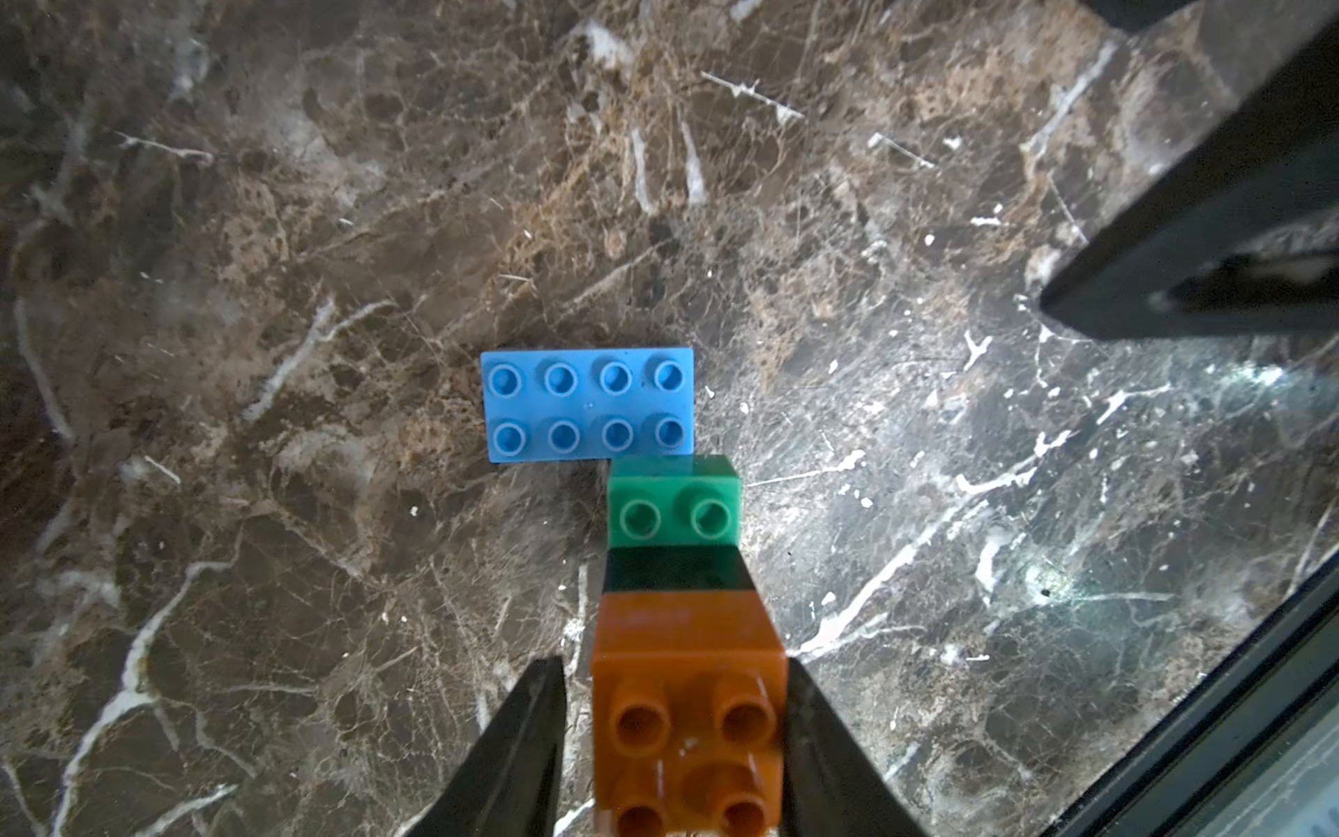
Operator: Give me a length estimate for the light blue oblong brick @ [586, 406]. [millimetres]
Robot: 63 millimetres
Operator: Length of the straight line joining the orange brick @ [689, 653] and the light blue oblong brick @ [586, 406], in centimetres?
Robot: 8.4 centimetres
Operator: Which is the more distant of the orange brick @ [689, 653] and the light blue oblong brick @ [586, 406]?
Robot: the light blue oblong brick
